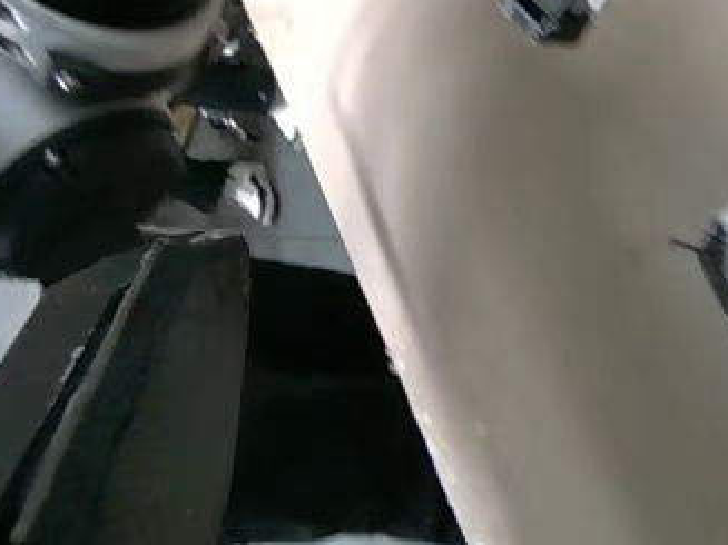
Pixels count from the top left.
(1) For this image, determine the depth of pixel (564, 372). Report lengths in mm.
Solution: It's about 189 mm away.
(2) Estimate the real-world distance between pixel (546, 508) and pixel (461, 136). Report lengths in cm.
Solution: That's roughly 10.1 cm.
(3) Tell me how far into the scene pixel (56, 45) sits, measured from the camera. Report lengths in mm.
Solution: About 198 mm from the camera.
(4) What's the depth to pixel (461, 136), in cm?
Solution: Close to 23.9 cm.
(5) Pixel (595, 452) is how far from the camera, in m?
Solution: Roughly 0.177 m.
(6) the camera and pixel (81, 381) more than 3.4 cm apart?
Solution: yes
